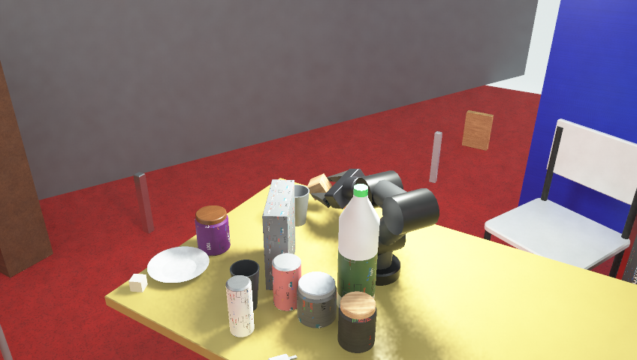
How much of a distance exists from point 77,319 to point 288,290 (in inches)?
63.93

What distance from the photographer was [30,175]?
8.611 ft

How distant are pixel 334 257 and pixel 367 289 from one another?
0.785ft

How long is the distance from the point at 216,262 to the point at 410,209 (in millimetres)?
559

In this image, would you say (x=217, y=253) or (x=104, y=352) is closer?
(x=217, y=253)

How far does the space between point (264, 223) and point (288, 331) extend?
24.5cm

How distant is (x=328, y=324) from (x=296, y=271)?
0.138 meters

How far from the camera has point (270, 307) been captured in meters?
1.245

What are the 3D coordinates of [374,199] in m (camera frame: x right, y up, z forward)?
(0.136, -0.046, 1.300)

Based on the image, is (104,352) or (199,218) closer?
(199,218)

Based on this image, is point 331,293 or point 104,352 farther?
point 104,352

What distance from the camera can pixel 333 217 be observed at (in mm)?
1603

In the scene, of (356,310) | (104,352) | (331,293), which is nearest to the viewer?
(356,310)

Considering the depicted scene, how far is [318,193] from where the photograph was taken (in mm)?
1527

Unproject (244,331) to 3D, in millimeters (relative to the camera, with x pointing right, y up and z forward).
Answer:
(-159, -325, 1149)

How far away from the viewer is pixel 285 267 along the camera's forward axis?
1183mm

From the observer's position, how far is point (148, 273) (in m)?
1.328

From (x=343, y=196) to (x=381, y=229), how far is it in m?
0.238

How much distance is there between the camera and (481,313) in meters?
1.233

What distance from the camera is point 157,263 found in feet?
4.511

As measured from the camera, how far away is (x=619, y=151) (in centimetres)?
212.1

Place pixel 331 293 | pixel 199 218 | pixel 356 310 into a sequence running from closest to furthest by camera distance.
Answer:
pixel 356 310
pixel 331 293
pixel 199 218

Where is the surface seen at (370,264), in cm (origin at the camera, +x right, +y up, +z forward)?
(11.4, -18.4, 116.5)
